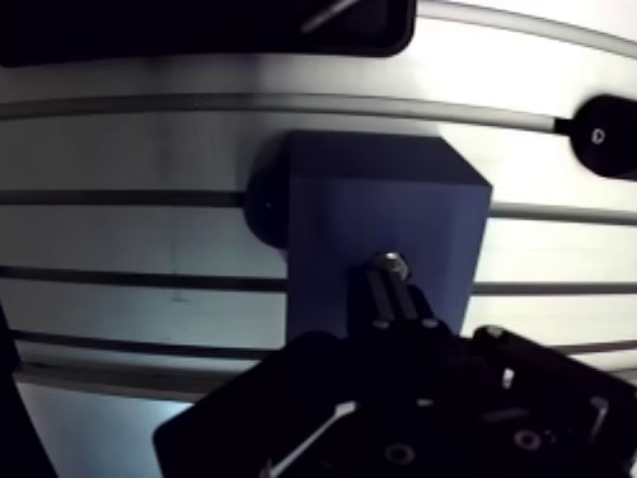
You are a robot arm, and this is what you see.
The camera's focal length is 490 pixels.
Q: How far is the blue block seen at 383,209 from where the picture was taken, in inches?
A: 6.9 inches
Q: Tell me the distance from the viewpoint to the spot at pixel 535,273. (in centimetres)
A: 27.1 centimetres
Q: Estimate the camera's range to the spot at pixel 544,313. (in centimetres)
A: 28.6 centimetres
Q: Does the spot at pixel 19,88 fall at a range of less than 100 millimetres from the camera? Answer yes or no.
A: No
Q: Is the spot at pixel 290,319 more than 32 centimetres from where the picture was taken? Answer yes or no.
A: No
